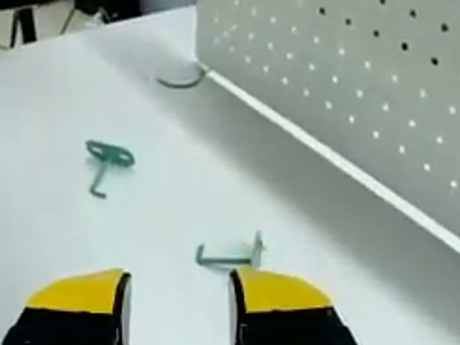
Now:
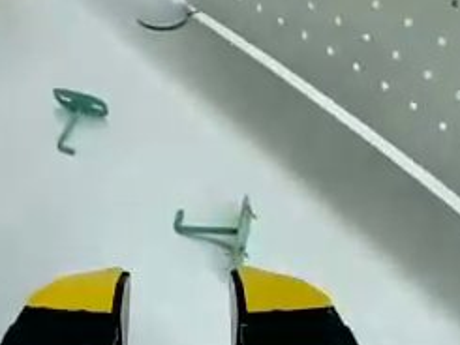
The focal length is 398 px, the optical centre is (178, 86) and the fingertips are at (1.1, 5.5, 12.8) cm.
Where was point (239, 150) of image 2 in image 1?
[251, 194]
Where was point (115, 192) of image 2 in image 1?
[142, 231]
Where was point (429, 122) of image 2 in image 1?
[415, 164]
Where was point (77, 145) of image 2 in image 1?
[108, 190]
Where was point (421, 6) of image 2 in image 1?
[406, 64]
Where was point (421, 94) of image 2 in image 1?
[407, 140]
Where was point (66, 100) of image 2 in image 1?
[97, 151]
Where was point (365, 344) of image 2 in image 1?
out of view
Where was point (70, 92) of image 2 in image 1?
[101, 144]
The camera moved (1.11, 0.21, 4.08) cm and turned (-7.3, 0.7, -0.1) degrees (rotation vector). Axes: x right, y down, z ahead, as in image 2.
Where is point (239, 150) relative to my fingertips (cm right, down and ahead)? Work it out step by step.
In image 1: (251, 194)
Lens distortion: small
With the camera's turn undone = (251, 194) rotated by (7.3, -0.7, 0.1) degrees = (244, 141)
Parallax in y = 141 - 150 = -9 px, too small to triangulate
Estimated depth ≈ 26.6 cm
Right of the camera ≈ 4.2 cm
Down from the camera ≈ 4.4 cm
Offset = (right, down, depth) - fingertips = (4.2, 4.4, 26.6) - (1.1, 5.5, 12.8) = (3.1, -1.1, 13.8) cm
Between the fingers? no
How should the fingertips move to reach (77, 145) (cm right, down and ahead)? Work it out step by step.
In image 1: (108, 190)
Lens distortion: small
With the camera's turn undone = (108, 190) rotated by (7.3, -0.7, 0.1) degrees = (105, 137)
Parallax in x = 105 - 77 = 28 px
Pixels from centre = 105 - 178 = -73 px
Depth = (focal length × move right - pixels from centre × move ahead) / parallax = (398 × 1.11 - (-73) × 4.08) / 28 = (441.78 - (-297.84)) / 28 = 739.62 / 28 = 26.4 cm
Right of the camera ≈ -6.9 cm
Down from the camera ≈ 4.1 cm
Offset = (right, down, depth) - fingertips = (-6.9, 4.1, 26.4) - (1.1, 5.5, 12.8) = (-8.0, -1.4, 13.6) cm
Between the fingers? no
